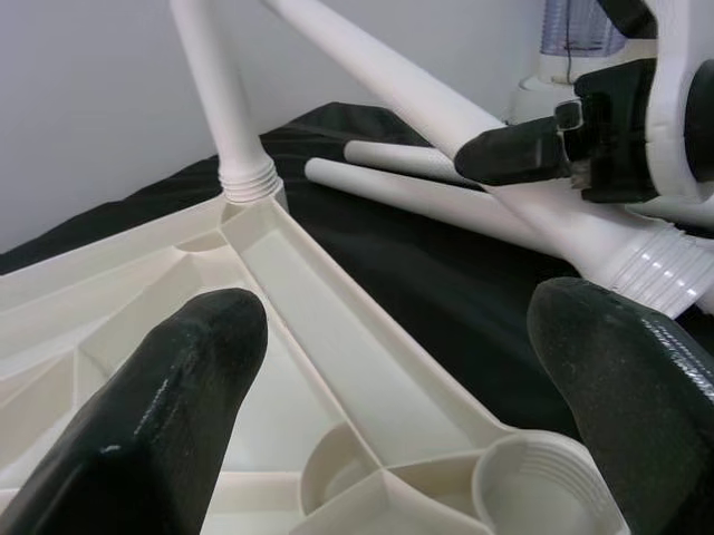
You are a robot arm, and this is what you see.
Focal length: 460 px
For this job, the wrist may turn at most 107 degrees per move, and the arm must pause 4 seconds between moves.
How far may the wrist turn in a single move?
The wrist may turn at most 107 degrees per move.
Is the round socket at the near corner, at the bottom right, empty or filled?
The round socket at the near corner is empty.
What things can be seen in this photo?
white plastic panel, white tubes, dark surface, black gripper fingers, another gripper
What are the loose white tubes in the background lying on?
a black cloth-like surface
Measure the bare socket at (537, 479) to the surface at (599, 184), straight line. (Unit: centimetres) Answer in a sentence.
Between the bare socket at (537, 479) and the surface at (599, 184), the distance is 12.8 cm.
